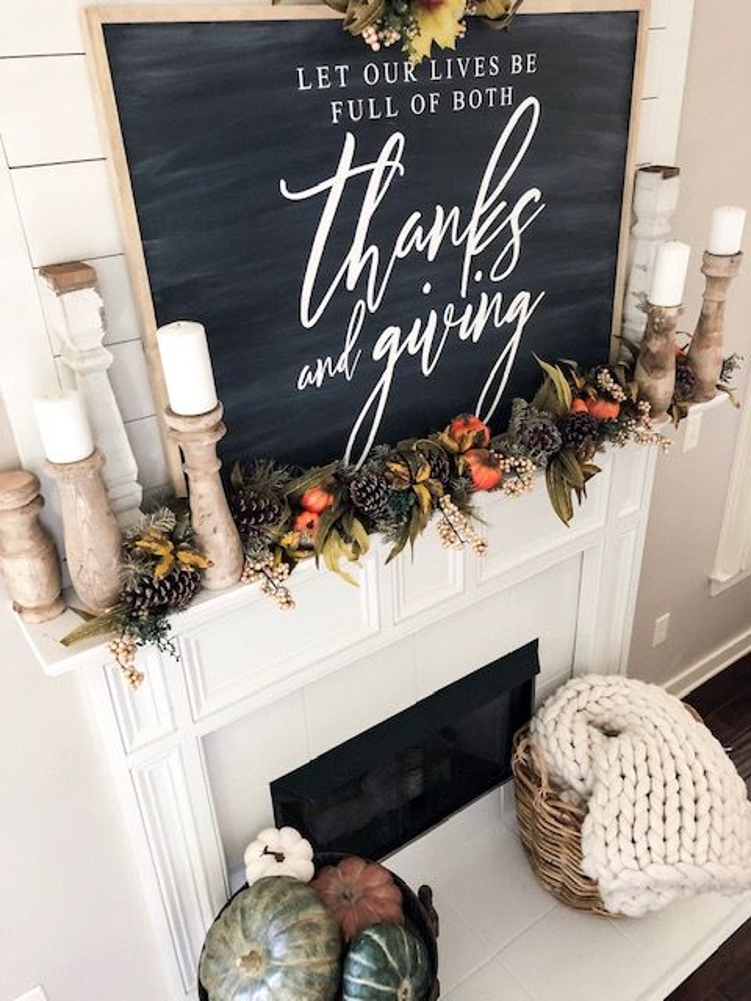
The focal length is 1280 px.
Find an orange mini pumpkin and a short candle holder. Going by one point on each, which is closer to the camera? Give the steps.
Orange mini pumpkin: pixel (359, 895), depth ≈ 211.0 cm
Short candle holder: pixel (208, 495), depth ≈ 178.3 cm
Depths: 178.3 < 211.0
Closer: short candle holder
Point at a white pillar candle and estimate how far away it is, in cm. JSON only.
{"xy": [186, 368], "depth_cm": 168.4}
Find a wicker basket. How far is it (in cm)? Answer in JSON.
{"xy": [553, 829], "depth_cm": 244.7}
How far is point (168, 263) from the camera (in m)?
1.754
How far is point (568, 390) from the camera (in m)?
2.169
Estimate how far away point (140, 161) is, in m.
1.685
